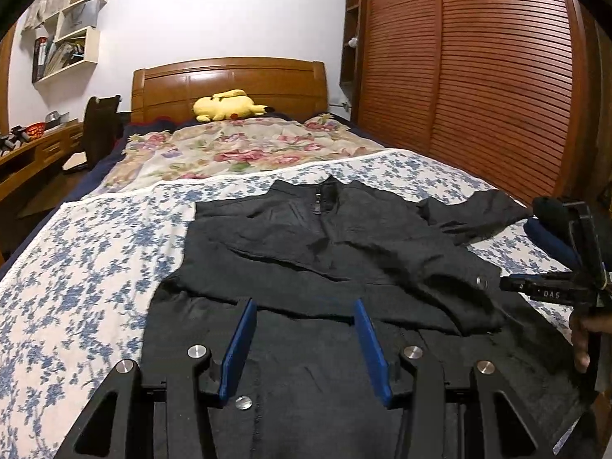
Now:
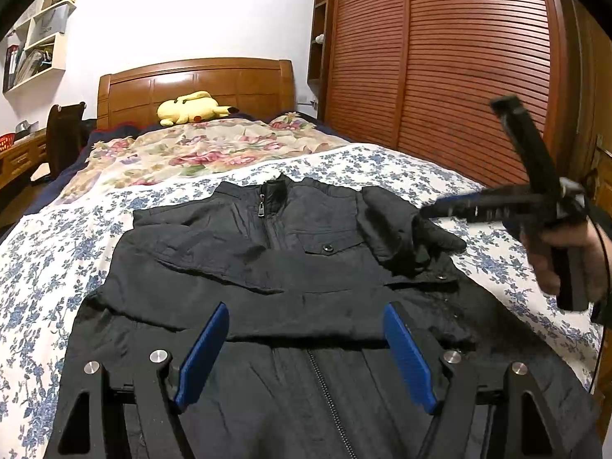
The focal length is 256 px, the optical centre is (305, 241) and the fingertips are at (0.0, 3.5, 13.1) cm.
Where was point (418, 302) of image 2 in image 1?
[456, 296]
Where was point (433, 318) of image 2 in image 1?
[467, 309]
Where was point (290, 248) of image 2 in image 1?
[348, 241]
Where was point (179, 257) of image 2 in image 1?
[252, 247]
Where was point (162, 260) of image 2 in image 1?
[235, 248]
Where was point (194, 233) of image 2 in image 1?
[266, 226]
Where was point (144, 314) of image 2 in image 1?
[229, 295]
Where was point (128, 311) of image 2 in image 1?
[211, 293]
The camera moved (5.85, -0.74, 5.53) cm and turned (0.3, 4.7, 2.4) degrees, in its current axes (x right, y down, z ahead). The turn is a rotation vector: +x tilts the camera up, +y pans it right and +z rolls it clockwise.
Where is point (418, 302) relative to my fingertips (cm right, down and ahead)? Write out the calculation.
Match in image 1: (456, 296)
Lens distortion: too large to triangulate
Estimated depth ≈ 25.3 cm
Right of the camera ≈ 12.2 cm
Down from the camera ≈ 6.7 cm
Offset = (right, down, depth) − fingertips = (12.2, 6.7, 25.3) − (0.0, 3.5, 13.1) = (12.2, 3.2, 12.2) cm
Would closing now pinch that exact spot? no
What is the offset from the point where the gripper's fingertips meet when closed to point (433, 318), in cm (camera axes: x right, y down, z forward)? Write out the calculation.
Match in image 1: (467, 309)
Lens distortion: too large to triangulate
Estimated depth ≈ 22.6 cm
Right of the camera ≈ 12.8 cm
Down from the camera ≈ 7.7 cm
Offset = (right, down, depth) − fingertips = (12.8, 7.7, 22.6) − (0.0, 3.5, 13.1) = (12.8, 4.2, 9.5) cm
Would closing now pinch that exact spot? no
